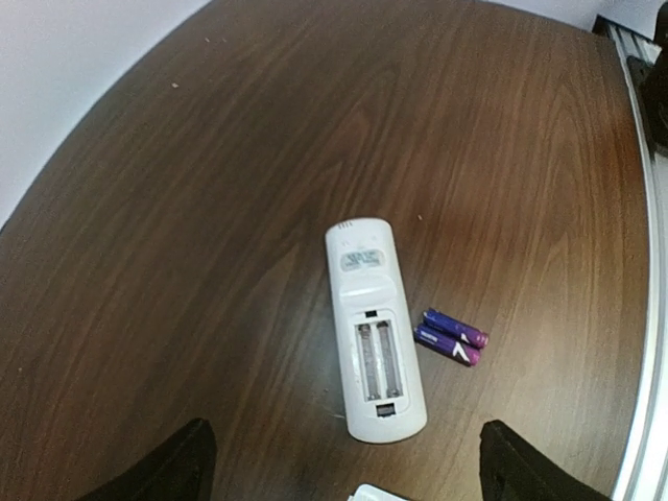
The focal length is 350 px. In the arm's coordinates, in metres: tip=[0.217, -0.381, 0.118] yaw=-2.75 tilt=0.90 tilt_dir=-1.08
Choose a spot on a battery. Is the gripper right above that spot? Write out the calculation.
Battery: pixel (425, 334)
Going straight down, the gripper lands at: (367, 434)
Error right in the image ≈ 0.035 m
Error up in the image ≈ 0.058 m
Image right, in the arm's axes = (cos(yaw), sin(yaw)) = (cos(-2.75), sin(-2.75)) = (-0.924, -0.382)
Image up, in the arm's axes = (-sin(yaw), cos(yaw)) = (0.382, -0.924)
Move = error right × image right + error up × image up = 0.035 × (-0.924, -0.382) + 0.058 × (0.382, -0.924) = (-0.010, -0.067) m
Goal = tip + move = (0.217, -0.381) + (-0.010, -0.067) = (0.207, -0.448) m
Length of the move = √((-0.010)² + (-0.067)²) = 0.068 m
Lined up (within 0.02 m)? 0.068 ≥ 0.02, so no
